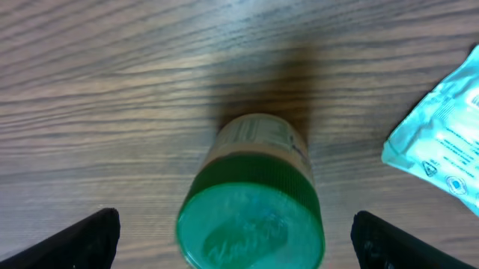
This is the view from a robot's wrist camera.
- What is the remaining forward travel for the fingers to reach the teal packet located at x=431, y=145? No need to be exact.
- Around 6cm forward.
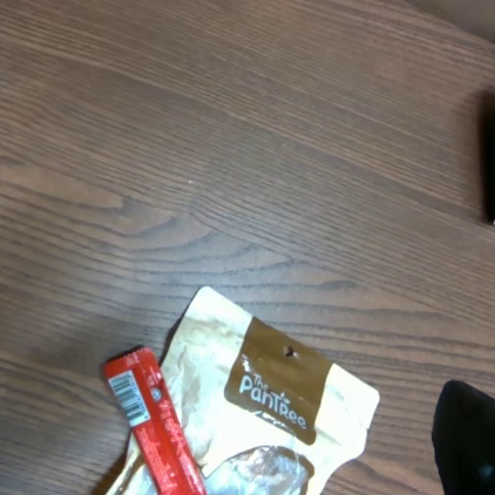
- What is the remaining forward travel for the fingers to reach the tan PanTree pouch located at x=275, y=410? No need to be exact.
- Around 15cm forward.
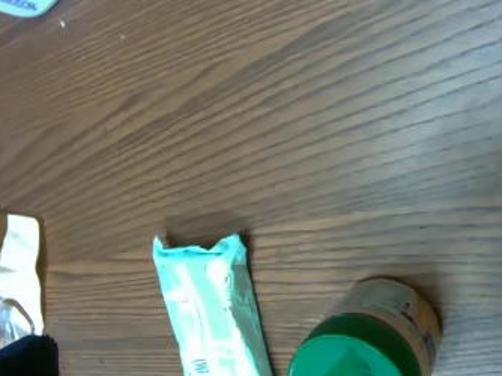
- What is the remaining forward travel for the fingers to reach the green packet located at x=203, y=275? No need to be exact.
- Around 20cm forward.
